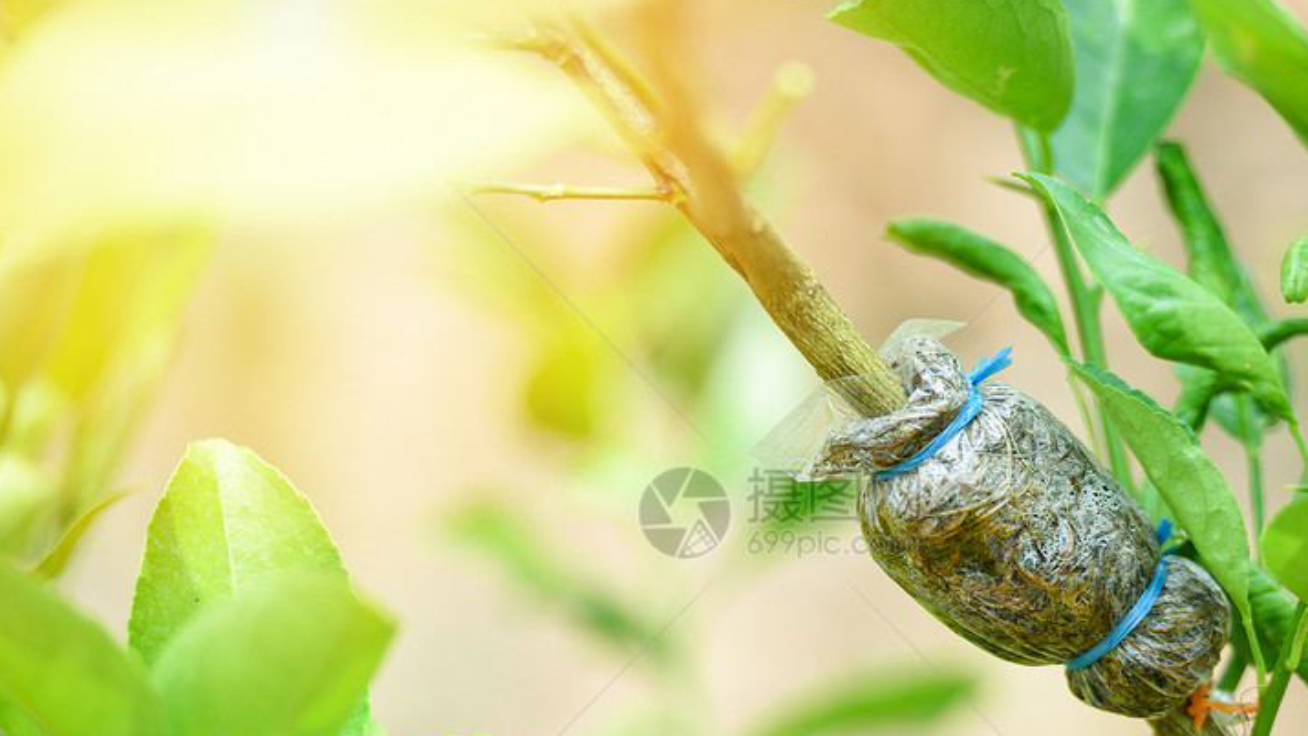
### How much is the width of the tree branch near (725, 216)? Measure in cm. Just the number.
1.0

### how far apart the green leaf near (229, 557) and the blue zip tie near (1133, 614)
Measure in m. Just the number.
0.177

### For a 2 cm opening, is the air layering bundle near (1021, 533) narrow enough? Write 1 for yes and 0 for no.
0

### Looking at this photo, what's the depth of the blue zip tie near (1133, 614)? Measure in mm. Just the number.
322

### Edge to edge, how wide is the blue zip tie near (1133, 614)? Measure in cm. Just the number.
0.3

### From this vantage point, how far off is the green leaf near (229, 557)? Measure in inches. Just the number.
12.3

